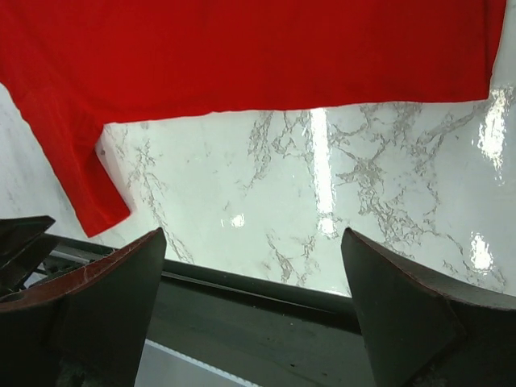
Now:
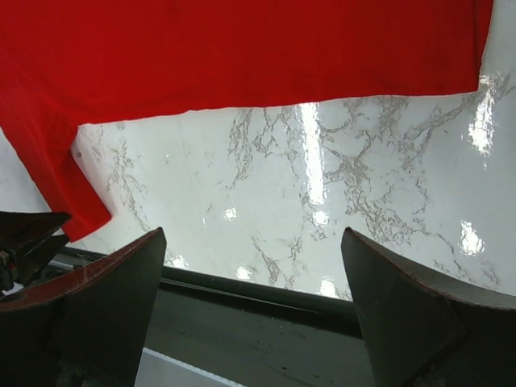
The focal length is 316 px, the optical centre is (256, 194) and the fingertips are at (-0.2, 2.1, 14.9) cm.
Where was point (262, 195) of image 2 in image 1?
[278, 194]
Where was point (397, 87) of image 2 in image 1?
[411, 94]
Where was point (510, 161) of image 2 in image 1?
out of view
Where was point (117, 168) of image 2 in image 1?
[139, 166]
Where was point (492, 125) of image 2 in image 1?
[501, 131]
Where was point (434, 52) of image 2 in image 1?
[447, 62]
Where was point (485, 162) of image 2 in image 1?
[494, 167]
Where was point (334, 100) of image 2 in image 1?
[351, 105]
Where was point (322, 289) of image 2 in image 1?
[334, 287]
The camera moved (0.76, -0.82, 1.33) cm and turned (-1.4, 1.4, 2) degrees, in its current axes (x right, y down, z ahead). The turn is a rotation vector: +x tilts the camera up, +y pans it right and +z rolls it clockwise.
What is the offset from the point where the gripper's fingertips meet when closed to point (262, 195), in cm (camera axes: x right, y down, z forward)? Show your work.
In image 1: (278, 194)
Lens distortion: small
Corrected for the turn = (278, 194) rotated by (1.4, -1.4, -2) degrees = (270, 186)
Parallax in y = 186 - 195 = -9 px, too small to triangulate
Depth ≈ 26.8 cm
Right of the camera = (x - centre x) × depth / focal length = (262 - 256) × 26.8 / 316 = 0.5 cm
Down from the camera = (y - centre y) × depth / focal length = (195 - 194) × 26.8 / 316 = 0.1 cm
Offset = (right, down, depth) - fingertips = (0.5, 0.1, 26.8) - (-0.2, 2.1, 14.9) = (0.7, -2.0, 11.9) cm
Would closing now pinch that exact spot? no
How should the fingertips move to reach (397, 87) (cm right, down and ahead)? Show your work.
In image 1: (411, 94)
Lens distortion: small
Corrected for the turn = (411, 94) rotated by (1.4, -1.4, -2) degrees = (399, 81)
Parallax in y = 81 - 87 = -6 px, too small to triangulate
Depth ≈ 19.0 cm
Right of the camera = (x - centre x) × depth / focal length = (397 - 256) × 19.0 / 316 = 8.5 cm
Down from the camera = (y - centre y) × depth / focal length = (87 - 194) × 19.0 / 316 = -6.4 cm
Offset = (right, down, depth) - fingertips = (8.5, -6.4, 19.0) - (-0.2, 2.1, 14.9) = (8.7, -8.5, 4.1) cm
Would closing now pinch that exact spot? no
